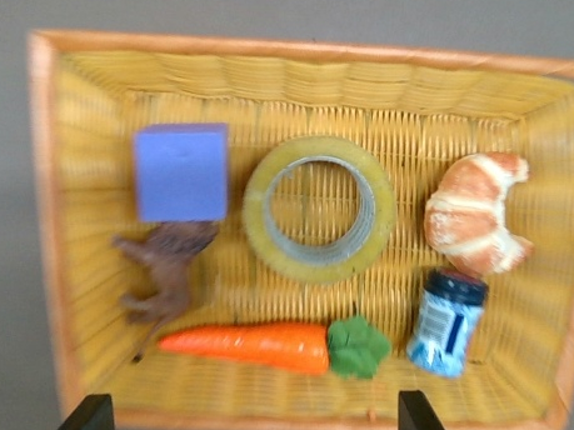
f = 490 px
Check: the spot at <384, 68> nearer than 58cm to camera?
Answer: Yes
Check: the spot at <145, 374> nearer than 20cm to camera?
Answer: No
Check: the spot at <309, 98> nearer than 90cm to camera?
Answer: Yes
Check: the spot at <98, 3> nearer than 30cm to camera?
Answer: No
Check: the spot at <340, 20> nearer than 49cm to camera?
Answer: Yes
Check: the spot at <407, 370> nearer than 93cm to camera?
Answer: Yes
